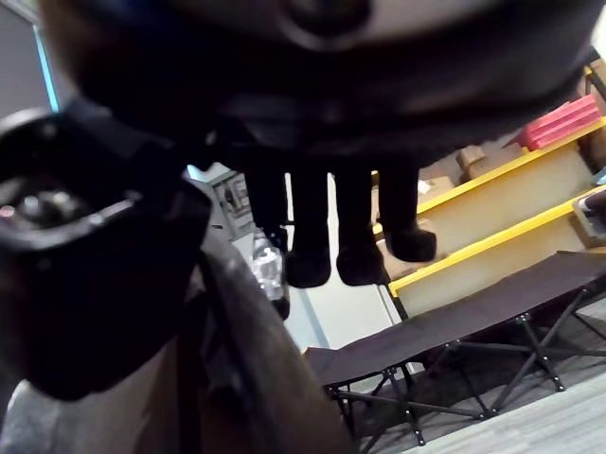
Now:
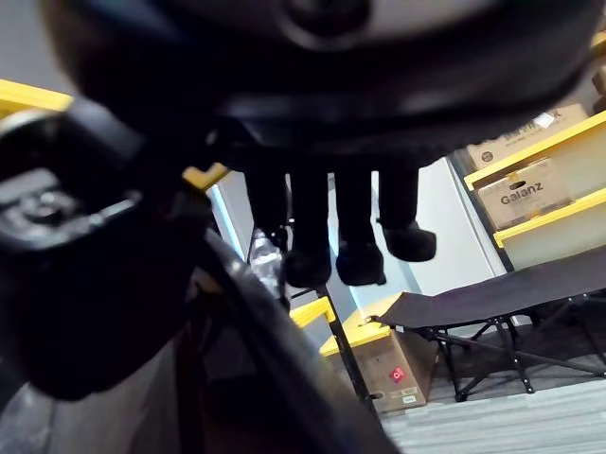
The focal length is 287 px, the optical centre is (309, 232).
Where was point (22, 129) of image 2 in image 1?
on the gripper
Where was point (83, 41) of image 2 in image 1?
on the gripper
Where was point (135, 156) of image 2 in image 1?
on the gripper
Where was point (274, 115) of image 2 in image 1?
on the gripper
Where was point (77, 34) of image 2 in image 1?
on the gripper
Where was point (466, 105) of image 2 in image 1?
on the gripper
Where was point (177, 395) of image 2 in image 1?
on the gripper
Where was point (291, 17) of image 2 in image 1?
on the gripper
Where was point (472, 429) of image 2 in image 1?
out of view
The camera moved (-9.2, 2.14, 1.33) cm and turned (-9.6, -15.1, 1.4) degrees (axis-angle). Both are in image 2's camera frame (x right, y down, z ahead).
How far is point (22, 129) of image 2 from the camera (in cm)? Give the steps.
Match in image 1: it moves with the camera, so can't triangulate
Estimated depth ≈ 3.8 cm
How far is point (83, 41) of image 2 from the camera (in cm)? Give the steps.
Match in image 1: it moves with the camera, so can't triangulate
Estimated depth ≈ 4.2 cm
